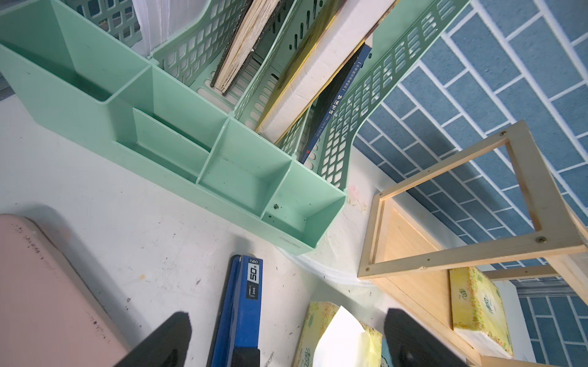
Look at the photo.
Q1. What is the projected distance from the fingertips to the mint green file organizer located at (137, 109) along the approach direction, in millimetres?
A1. 158 millimetres

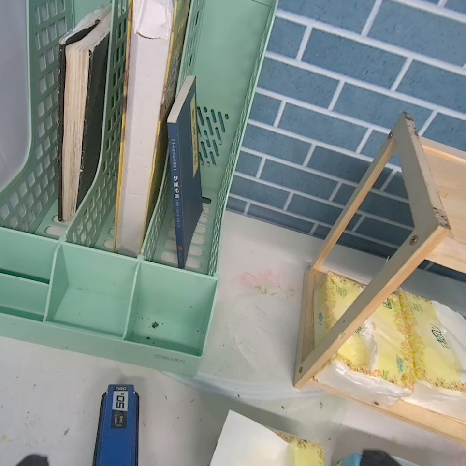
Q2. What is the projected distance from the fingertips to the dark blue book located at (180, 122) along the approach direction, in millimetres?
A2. 301 millimetres

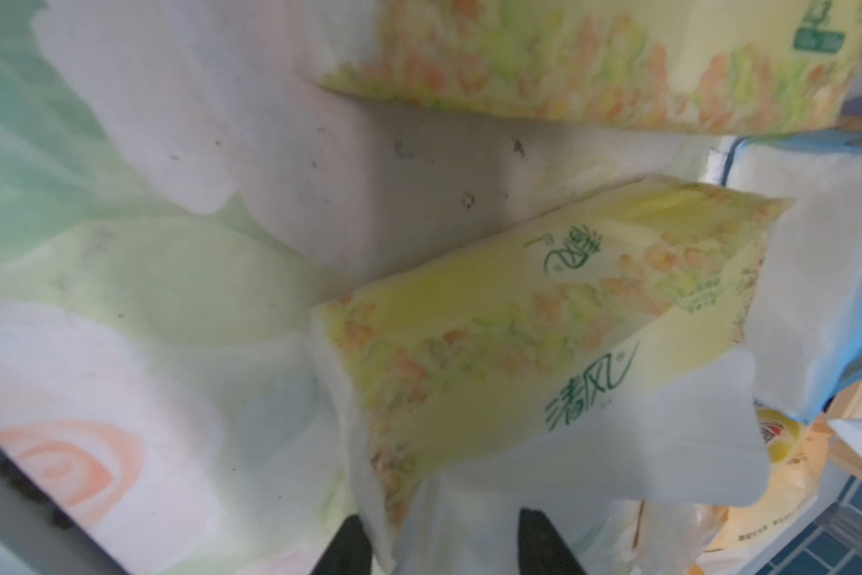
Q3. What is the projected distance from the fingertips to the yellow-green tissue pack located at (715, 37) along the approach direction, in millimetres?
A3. 25 millimetres

